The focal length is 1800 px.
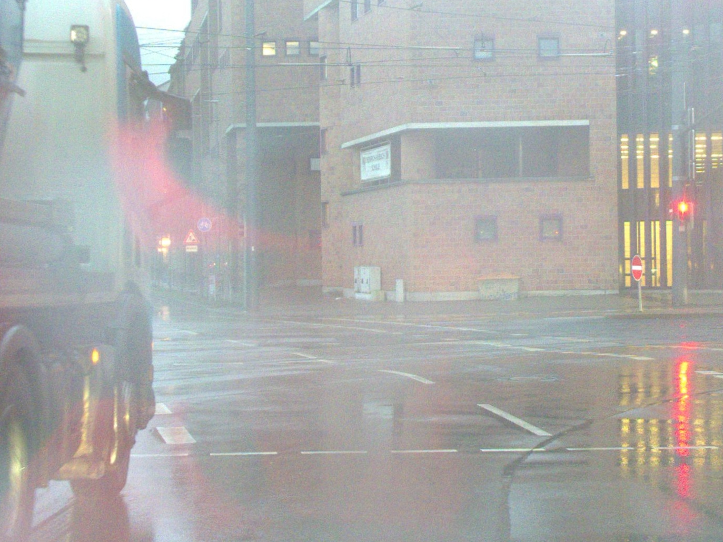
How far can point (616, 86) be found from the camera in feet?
217

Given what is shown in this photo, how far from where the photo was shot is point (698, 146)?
190ft

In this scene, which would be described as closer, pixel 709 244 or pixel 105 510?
pixel 105 510

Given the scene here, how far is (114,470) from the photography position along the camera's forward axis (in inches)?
406

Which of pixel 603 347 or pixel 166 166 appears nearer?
pixel 166 166

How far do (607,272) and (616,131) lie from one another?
515cm

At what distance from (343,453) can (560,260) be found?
52.9 meters

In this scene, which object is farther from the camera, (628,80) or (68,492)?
(628,80)

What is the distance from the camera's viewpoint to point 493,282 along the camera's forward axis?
66557 mm

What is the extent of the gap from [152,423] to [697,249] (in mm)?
47997

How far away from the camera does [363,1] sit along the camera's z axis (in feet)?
252

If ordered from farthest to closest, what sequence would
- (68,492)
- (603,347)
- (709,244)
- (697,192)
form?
(709,244)
(697,192)
(603,347)
(68,492)

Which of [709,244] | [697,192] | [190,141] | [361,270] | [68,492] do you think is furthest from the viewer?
[361,270]

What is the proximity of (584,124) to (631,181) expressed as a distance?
8.83 ft

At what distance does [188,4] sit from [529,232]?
56.4 meters

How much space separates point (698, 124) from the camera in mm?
58043

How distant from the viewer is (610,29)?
66.0 m

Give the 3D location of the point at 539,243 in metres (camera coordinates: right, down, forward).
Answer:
(6.57, -1.02, 66.45)

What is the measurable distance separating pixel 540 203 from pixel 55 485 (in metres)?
57.5

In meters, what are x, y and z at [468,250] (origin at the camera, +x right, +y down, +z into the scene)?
(3.98, -0.76, 66.65)

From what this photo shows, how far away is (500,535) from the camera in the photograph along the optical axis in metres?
9.92

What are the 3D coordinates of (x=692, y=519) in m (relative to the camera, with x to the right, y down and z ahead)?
(1.92, 1.43, 10.42)

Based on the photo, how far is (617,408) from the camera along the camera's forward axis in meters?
66.2
